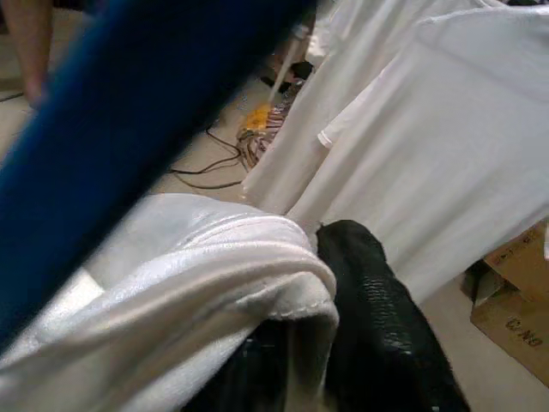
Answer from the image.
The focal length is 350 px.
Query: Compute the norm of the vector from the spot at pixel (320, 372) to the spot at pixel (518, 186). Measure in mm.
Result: 547 mm
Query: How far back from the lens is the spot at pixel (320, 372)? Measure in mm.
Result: 64 mm
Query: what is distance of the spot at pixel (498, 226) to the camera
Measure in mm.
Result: 521 mm
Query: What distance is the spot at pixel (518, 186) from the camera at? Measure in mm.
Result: 489 mm
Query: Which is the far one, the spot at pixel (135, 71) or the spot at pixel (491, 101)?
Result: the spot at pixel (491, 101)
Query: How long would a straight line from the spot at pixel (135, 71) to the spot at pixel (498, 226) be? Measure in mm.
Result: 591 mm
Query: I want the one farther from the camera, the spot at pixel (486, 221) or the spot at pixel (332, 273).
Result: the spot at pixel (486, 221)
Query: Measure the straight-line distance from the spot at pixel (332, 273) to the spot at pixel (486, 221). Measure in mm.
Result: 558 mm
